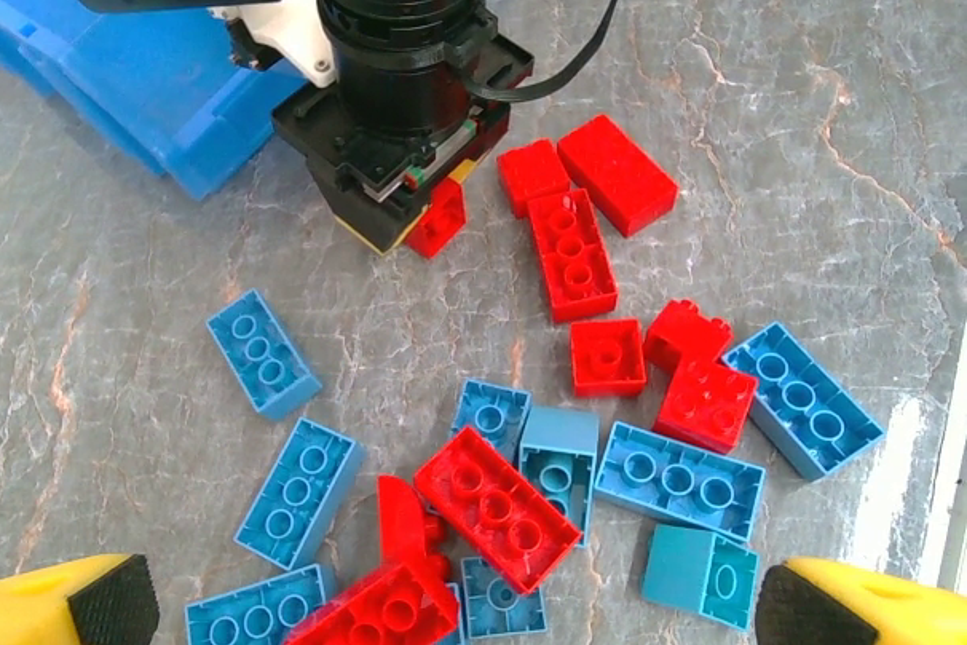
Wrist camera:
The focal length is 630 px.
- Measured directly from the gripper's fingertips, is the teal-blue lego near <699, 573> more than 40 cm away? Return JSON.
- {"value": false}
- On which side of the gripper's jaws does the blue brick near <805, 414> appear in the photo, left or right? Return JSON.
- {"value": "right"}
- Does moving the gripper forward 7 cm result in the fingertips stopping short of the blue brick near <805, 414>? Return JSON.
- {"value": true}
